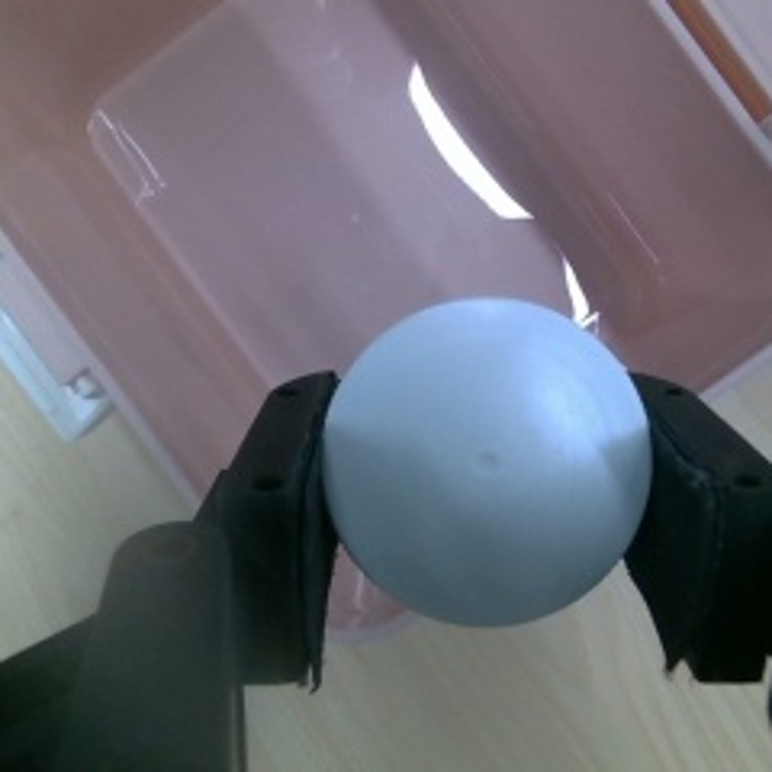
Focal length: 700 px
From the viewpoint of this photo, the white ball seen at (484, 445) is 8.2 cm away.
The white ball seen at (484, 445) measures 4.1 cm across.
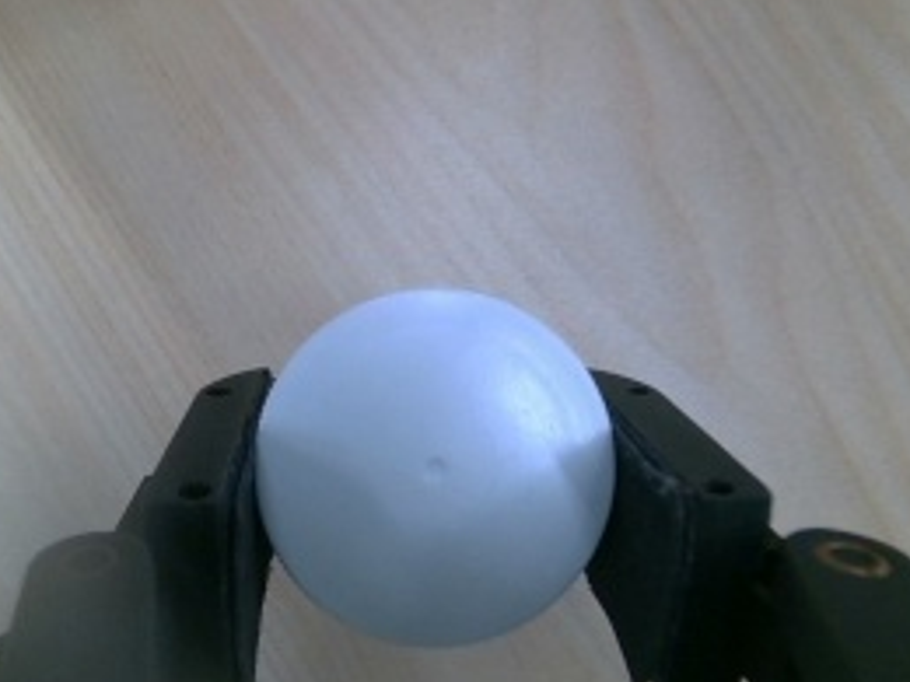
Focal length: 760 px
From the viewpoint of this photo, the white ball seen at (432, 438) is 8.2 cm away.
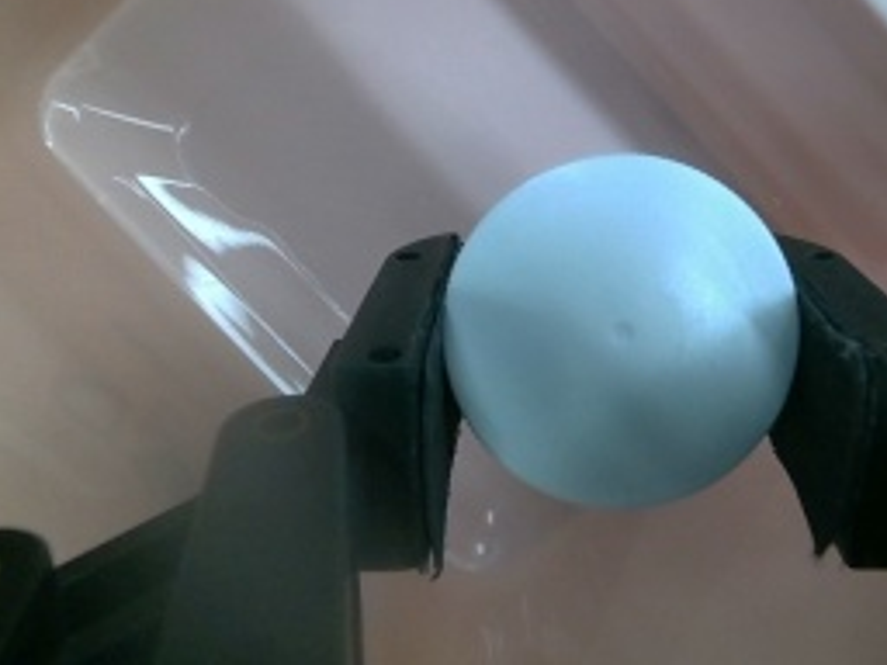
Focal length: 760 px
From the viewpoint of this photo, the white ball seen at (618, 303) is 8.3 cm away.
